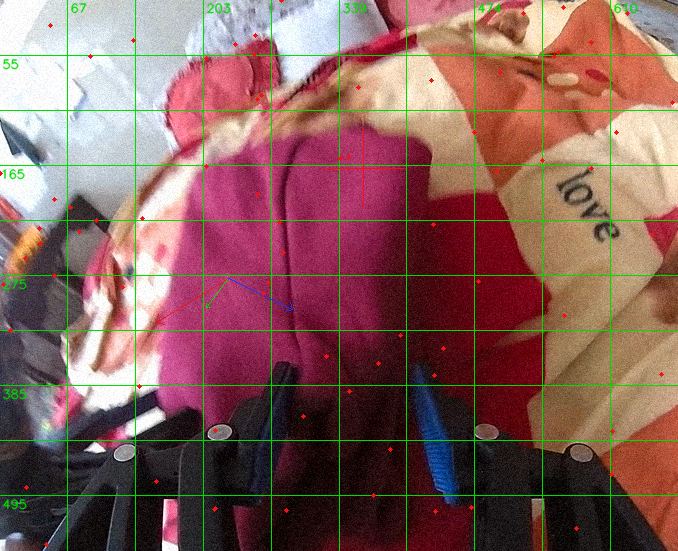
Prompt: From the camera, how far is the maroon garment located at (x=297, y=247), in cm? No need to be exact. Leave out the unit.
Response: 16

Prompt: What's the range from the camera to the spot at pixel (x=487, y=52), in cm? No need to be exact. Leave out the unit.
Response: 32

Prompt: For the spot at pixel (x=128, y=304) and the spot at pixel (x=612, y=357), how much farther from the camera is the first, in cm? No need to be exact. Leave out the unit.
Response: 31

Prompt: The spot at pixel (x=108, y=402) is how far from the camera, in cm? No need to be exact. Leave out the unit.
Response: 33

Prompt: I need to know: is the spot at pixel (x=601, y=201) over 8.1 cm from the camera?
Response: yes

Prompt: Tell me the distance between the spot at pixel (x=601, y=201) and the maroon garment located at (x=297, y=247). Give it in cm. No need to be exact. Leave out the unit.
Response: 18

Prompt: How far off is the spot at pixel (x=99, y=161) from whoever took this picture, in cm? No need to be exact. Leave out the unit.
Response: 132

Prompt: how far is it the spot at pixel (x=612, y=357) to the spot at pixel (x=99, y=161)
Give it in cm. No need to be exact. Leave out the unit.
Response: 195

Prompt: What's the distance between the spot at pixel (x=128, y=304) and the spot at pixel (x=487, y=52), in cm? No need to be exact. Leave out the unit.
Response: 61

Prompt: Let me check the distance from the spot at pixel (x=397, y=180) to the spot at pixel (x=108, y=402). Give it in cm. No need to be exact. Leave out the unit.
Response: 43

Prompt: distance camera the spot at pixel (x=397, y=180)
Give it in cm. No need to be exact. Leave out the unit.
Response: 16

